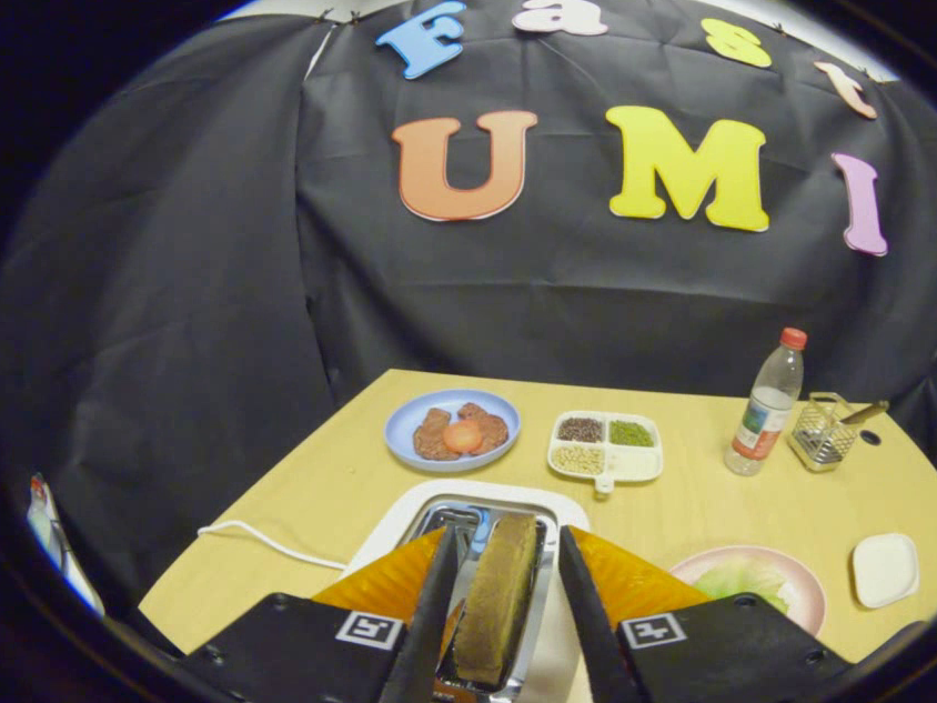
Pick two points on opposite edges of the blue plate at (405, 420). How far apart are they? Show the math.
Real size ≈ 20.2 cm
Edge pixels: (385, 430), (519, 430)
Size in the image = 519 − 385 = 134 px
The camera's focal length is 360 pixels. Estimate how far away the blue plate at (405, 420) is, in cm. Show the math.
Distance from the camera = focal length × real size / size in the image = 360 × 20.2 / 134 = 54.3 cm
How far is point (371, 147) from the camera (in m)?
0.605
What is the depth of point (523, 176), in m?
0.629
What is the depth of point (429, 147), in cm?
61.3
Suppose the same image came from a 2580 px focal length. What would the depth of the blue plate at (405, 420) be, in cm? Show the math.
Distance from the camera = focal length × real size / size in the image = 2580 × 20.2 / 134 = 388.9 cm
